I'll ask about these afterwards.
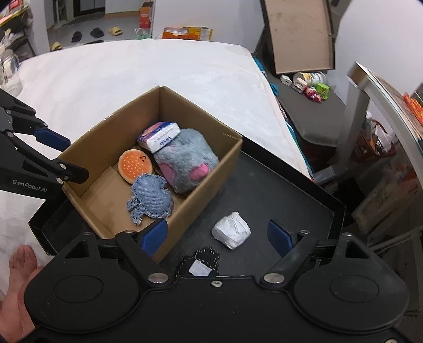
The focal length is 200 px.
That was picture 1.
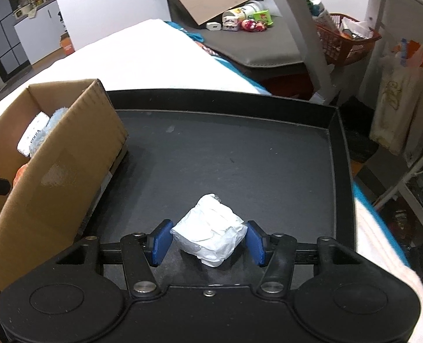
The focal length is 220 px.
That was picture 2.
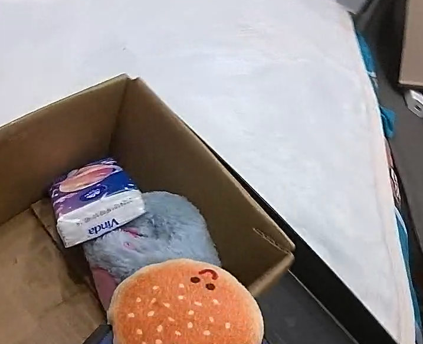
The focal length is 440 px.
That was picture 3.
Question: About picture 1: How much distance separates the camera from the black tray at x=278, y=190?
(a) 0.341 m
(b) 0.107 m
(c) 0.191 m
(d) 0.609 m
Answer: (a)

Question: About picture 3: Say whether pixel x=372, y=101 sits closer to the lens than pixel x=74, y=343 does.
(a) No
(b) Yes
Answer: (a)

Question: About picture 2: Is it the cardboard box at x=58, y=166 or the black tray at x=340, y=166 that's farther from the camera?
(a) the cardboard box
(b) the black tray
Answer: (b)

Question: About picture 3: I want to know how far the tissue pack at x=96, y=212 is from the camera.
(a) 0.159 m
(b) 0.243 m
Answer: (b)

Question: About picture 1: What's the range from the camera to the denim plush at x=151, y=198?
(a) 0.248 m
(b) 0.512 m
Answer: (a)

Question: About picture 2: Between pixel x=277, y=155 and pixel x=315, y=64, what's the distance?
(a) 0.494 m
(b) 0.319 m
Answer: (b)

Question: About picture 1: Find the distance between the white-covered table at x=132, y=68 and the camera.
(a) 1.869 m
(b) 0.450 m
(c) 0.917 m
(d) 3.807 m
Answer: (b)

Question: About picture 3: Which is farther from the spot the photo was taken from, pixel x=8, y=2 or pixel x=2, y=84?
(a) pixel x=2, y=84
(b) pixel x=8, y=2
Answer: (b)

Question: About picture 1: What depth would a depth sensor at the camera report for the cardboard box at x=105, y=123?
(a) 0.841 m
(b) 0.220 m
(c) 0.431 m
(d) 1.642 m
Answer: (b)

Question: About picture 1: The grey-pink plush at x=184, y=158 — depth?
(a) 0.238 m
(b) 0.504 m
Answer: (a)

